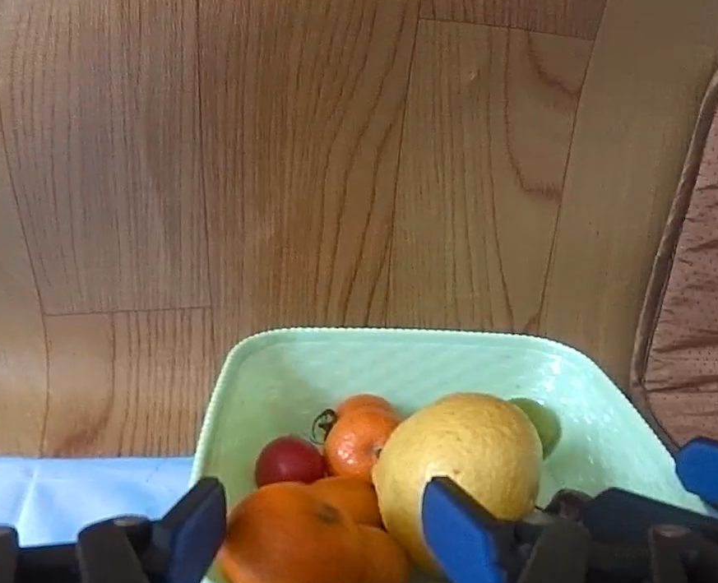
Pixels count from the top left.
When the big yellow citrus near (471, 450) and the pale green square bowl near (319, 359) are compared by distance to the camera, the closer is the big yellow citrus.
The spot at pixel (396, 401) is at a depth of 29.4 cm.
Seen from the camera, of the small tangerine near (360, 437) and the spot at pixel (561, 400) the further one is the spot at pixel (561, 400).
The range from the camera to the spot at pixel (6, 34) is 21.1 cm.
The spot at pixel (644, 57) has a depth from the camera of 26.6 cm.
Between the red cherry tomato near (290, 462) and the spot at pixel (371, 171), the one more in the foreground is the red cherry tomato near (290, 462).
